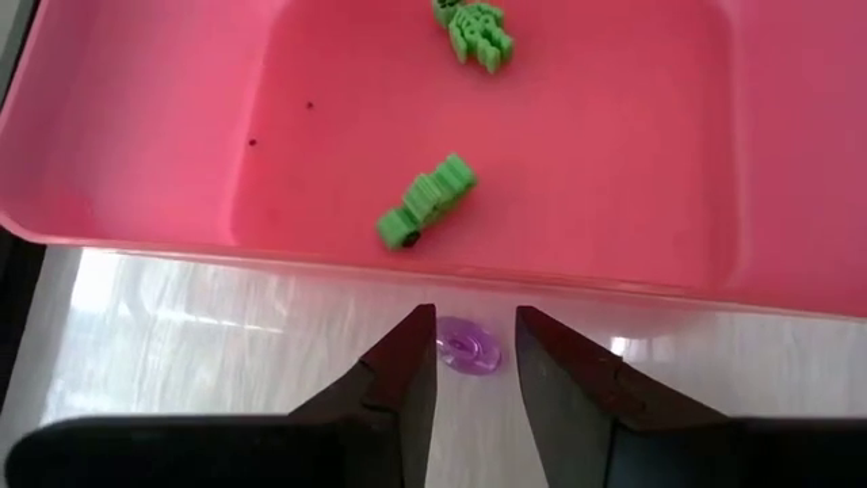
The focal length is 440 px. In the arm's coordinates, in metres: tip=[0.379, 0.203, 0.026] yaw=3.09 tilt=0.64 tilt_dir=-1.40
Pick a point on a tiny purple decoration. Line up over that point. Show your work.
Tiny purple decoration: pixel (468, 347)
Spot straight below the gripper: (484, 332)
Offset right in the image ≈ -0.006 m
Offset up in the image ≈ -0.004 m
Image right, in the arm's axes = (cos(yaw), sin(yaw)) = (cos(3.09), sin(3.09)) = (-0.999, 0.052)
Image up, in the arm's axes = (-sin(yaw), cos(yaw)) = (-0.052, -0.999)
Move = offset right × image right + offset up × image up = -0.006 × (-0.999, 0.052) + (-0.004) × (-0.052, -0.999) = (0.006, 0.004) m
Goal = tip + move = (0.379, 0.203) + (0.006, 0.004) = (0.385, 0.207) m
Distance to move = √(0.006² + 0.004²) = 0.007 m
Lined up before the move (within 0.02 m)? 0.007 < 0.02, so yes
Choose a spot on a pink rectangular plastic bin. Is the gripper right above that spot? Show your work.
Pink rectangular plastic bin: pixel (224, 126)
Spot straight below the gripper: (484, 332)
Offset right in the image ≈ -0.085 m
Offset up in the image ≈ 0.068 m
Image right, in the arm's axes = (cos(yaw), sin(yaw)) = (cos(3.09), sin(3.09)) = (-0.999, 0.052)
Image up, in the arm's axes = (-sin(yaw), cos(yaw)) = (-0.052, -0.999)
Move = offset right × image right + offset up × image up = -0.085 × (-0.999, 0.052) + 0.068 × (-0.052, -0.999) = (0.081, -0.072) m
Goal = tip + move = (0.379, 0.203) + (0.081, -0.072) = (0.460, 0.131) m
Distance to move = √(0.081² + (-0.072)²) = 0.108 m
Lined up (within 0.02 m)? 0.108 ≥ 0.02, so no
